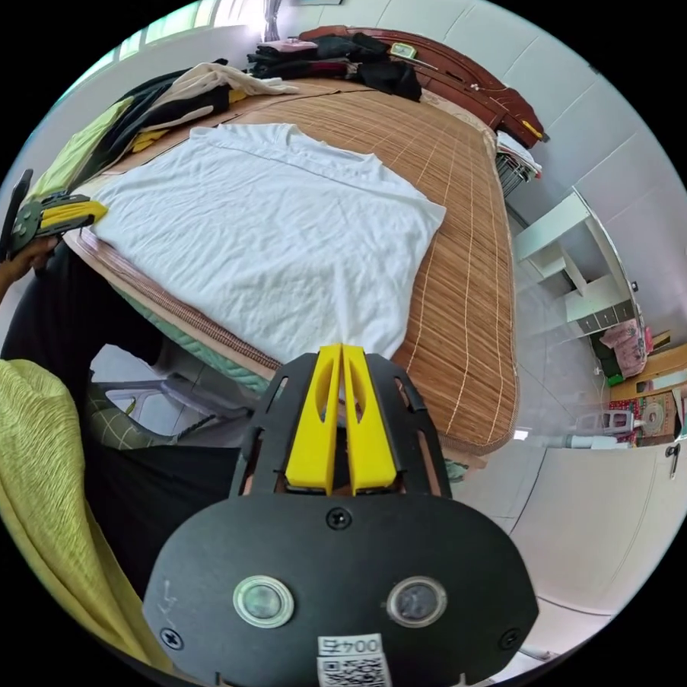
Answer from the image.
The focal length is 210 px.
At what distance from the camera does pixel <186, 356> appear?

60.5 centimetres.

ok so pixel <172, 278> and pixel <528, 304>, which one is further away from the camera in this shot

Pixel <528, 304>.

How far is pixel <318, 302> located from pixel <529, 306>?

172.3 centimetres.

Pixel <410, 418> vs pixel <444, 328>, which is nearer the lens?

Pixel <410, 418>.

Give me the range from the camera to pixel <529, 306>.

117.8 centimetres.

Give an estimate of the distance between pixel <528, 304> and pixel <410, 418>.

174.6 centimetres.

how about pixel <318, 302>, is it farther than 33 centimetres from the camera

No.

